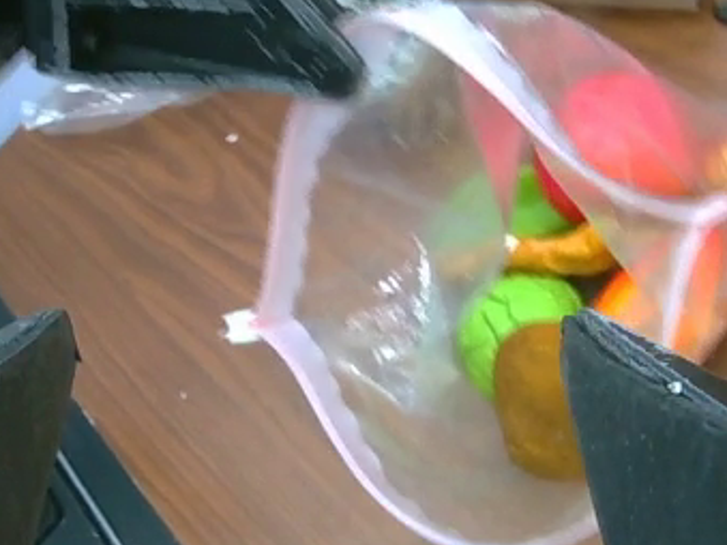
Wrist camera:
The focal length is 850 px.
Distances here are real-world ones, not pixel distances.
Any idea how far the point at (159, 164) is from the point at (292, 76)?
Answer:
45.8 cm
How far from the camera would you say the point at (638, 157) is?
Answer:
37.9 cm
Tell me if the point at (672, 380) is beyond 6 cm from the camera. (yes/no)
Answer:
yes
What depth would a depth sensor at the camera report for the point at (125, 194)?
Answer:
65.8 cm
